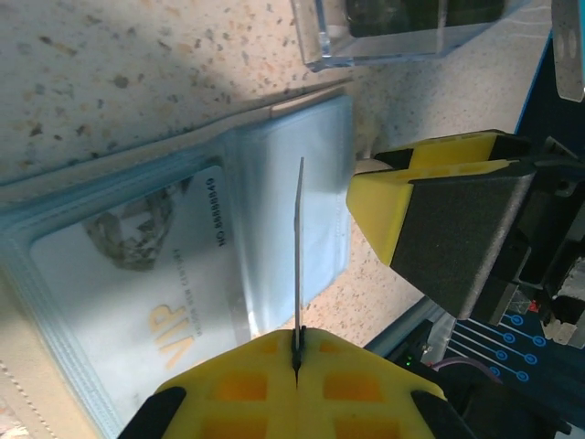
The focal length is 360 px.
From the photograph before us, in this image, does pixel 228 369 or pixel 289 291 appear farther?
pixel 289 291

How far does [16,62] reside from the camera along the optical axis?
7.3 centimetres

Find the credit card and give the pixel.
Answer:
[299, 257]

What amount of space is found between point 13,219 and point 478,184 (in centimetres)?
12.9

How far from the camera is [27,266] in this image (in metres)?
0.08

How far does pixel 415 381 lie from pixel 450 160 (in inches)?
5.91

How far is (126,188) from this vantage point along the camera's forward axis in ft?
0.29

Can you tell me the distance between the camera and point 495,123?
399mm

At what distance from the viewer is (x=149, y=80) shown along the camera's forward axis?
95 mm

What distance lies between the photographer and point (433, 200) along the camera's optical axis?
0.417 feet

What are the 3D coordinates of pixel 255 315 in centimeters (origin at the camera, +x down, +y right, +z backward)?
(4.1, -1.6, -15.0)

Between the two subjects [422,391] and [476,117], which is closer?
[422,391]

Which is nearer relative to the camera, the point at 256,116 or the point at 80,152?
the point at 80,152

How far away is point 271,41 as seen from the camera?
0.12 m

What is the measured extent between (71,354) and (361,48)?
0.14 meters

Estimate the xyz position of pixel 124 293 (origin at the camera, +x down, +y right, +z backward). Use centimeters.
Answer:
(2.1, -4.6, -9.8)

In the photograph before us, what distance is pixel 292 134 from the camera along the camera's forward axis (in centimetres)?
13.3

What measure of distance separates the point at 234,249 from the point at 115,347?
0.154ft
